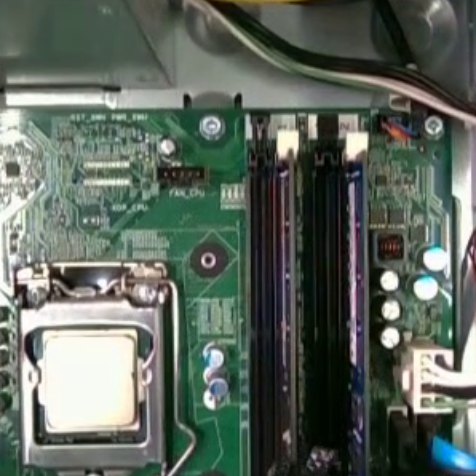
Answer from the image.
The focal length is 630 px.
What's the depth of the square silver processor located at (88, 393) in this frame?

20.1cm.

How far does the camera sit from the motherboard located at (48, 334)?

20.1cm.

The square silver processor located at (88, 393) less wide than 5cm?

Yes.

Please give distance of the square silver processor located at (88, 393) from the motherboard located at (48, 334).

2.3cm.

